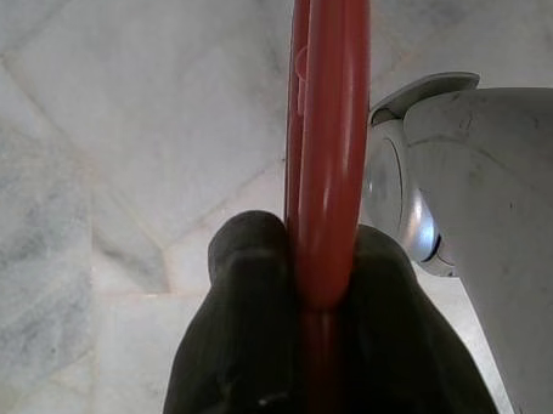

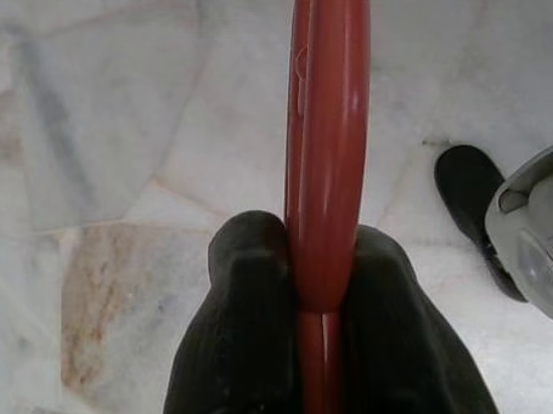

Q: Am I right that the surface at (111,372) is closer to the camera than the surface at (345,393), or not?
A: No.
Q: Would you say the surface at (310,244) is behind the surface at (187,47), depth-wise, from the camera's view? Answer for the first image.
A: No.
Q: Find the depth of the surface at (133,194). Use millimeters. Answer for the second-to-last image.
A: 642
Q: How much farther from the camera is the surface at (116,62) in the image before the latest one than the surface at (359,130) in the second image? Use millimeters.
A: 548
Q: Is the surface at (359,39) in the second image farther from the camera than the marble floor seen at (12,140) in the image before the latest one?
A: No.
